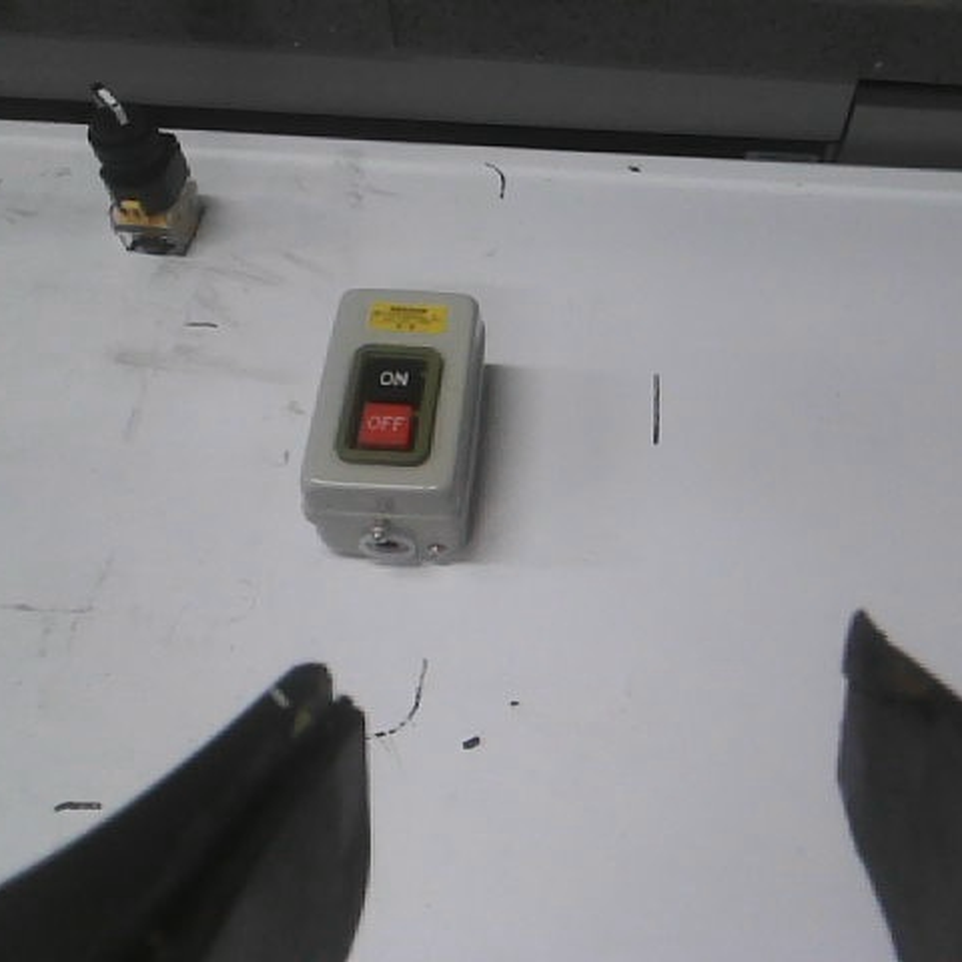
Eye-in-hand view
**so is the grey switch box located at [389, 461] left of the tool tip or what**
Yes.

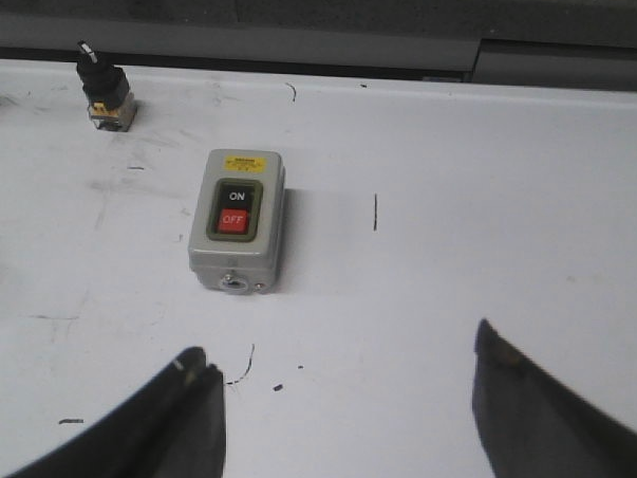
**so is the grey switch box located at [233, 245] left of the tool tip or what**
Yes.

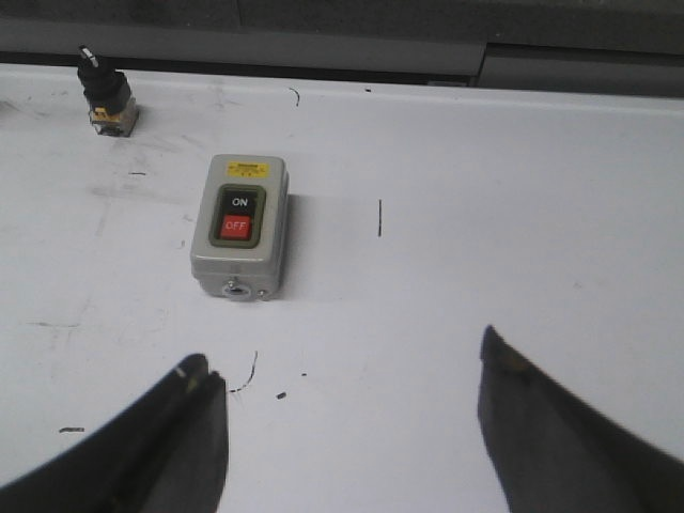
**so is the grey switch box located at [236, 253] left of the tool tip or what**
Yes.

